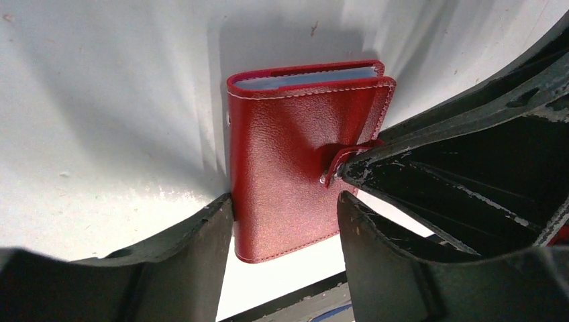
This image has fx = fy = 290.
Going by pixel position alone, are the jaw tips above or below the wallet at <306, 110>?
Below.
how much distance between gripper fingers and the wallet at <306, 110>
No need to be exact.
Approx. 2 inches.
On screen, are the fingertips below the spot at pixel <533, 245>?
No.
